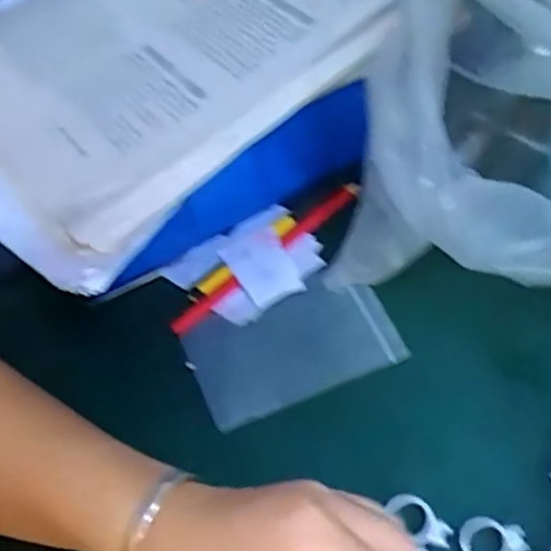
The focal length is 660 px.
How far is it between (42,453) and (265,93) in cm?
21.9

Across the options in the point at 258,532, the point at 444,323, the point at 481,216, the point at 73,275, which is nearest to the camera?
the point at 258,532

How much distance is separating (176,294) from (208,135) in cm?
12.3

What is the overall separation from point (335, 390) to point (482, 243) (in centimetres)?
13.8

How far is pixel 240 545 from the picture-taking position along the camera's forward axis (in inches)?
10.28

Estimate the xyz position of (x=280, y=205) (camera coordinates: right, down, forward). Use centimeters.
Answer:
(0.4, -5.0, 48.6)

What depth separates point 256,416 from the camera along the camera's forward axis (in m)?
0.391

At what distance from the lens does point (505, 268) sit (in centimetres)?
32.8

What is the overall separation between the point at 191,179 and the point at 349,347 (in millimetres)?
147

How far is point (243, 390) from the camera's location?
40.0cm

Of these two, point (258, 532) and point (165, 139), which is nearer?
point (258, 532)

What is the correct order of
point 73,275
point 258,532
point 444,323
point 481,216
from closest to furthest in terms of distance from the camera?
point 258,532
point 481,216
point 73,275
point 444,323

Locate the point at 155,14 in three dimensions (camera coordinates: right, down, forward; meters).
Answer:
(-0.077, -0.169, 0.453)

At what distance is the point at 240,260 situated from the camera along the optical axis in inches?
17.51

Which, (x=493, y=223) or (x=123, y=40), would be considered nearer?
(x=493, y=223)

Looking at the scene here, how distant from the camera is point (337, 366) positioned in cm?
40.9

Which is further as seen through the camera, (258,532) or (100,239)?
(100,239)

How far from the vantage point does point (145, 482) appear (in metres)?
0.290

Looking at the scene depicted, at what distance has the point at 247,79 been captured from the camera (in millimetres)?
377

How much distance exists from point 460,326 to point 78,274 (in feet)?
0.756

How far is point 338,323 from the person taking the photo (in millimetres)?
427

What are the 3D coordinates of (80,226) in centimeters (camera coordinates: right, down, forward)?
(-9.7, -2.4, 34.3)

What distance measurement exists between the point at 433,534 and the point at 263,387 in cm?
13.2
